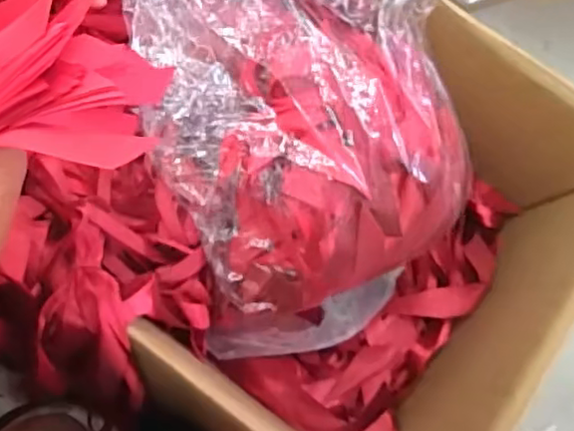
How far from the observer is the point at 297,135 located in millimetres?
455

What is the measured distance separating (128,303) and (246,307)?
4.60 inches

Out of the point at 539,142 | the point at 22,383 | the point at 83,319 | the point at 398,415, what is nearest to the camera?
the point at 83,319

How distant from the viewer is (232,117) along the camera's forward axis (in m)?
0.461

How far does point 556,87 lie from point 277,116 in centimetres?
21.0

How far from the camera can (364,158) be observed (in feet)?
1.484

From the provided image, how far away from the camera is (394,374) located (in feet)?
2.075

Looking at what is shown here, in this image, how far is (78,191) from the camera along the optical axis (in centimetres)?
45.9

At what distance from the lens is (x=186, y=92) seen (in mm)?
468

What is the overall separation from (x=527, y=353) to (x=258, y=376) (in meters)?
0.231

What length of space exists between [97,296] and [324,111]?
198 millimetres

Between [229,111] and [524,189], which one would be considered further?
[524,189]

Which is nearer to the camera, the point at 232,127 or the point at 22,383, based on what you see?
the point at 232,127

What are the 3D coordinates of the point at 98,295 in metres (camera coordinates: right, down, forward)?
(-0.124, 0.053, 0.421)

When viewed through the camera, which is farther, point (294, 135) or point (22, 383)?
point (22, 383)

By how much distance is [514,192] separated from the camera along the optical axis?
2.166 ft

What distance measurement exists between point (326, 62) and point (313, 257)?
0.138 metres

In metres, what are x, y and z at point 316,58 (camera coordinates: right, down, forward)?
(0.020, -0.109, 0.448)

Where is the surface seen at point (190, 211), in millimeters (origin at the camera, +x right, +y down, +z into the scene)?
(-72, -3, 478)

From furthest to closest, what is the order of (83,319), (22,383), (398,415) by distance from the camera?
(22,383)
(398,415)
(83,319)

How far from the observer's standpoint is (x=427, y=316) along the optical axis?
62.6cm

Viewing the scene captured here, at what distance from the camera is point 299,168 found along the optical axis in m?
0.453

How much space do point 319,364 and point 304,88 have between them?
28.8 centimetres
